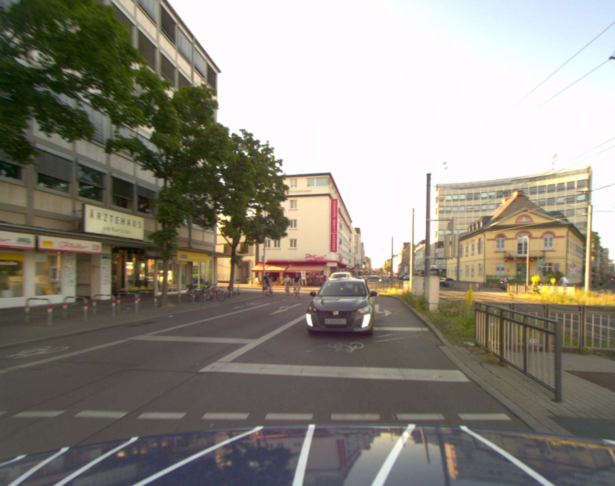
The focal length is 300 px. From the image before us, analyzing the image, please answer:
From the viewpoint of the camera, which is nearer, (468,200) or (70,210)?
(70,210)

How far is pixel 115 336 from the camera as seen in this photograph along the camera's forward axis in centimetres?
833

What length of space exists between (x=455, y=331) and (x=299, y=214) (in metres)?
36.3

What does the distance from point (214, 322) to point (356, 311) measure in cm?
576

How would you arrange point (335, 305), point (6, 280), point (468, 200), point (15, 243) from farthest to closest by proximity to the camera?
point (468, 200) → point (6, 280) → point (15, 243) → point (335, 305)

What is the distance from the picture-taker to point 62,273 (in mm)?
13637

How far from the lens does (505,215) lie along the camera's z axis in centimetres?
4563

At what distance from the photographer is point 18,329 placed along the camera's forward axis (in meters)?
8.58

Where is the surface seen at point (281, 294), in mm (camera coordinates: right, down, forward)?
(-2190, 4361, 24334)

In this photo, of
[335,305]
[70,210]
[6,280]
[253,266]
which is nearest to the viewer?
[335,305]

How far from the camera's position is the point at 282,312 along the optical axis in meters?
13.3

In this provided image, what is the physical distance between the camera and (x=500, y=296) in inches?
895

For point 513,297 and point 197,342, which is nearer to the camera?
point 197,342

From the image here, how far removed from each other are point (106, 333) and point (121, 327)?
2.21ft

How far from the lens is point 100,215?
1383 cm

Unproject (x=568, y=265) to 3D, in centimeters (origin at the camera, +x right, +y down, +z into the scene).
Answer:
(3762, 333, 4183)

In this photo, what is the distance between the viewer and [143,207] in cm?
2204

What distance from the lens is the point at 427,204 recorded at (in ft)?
47.0

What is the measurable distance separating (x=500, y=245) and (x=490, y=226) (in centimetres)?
314

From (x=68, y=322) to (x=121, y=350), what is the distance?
510 cm

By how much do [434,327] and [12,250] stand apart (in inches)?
569

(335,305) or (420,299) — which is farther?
(420,299)

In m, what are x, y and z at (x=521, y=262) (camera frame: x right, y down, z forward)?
(31.10, 2.87, 42.23)
